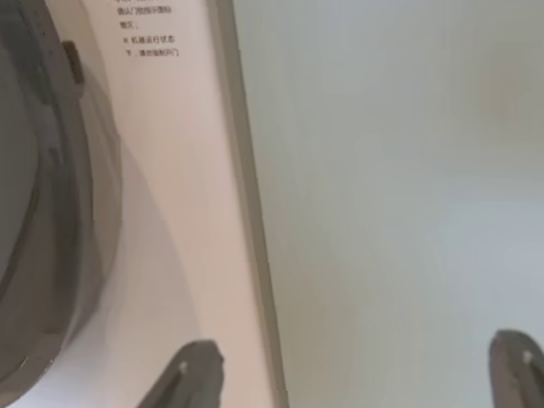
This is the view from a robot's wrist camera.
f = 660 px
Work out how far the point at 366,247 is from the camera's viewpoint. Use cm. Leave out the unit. 37.7
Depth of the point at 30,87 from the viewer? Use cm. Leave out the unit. 34.0
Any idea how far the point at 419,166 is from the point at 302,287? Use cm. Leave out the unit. 11.0
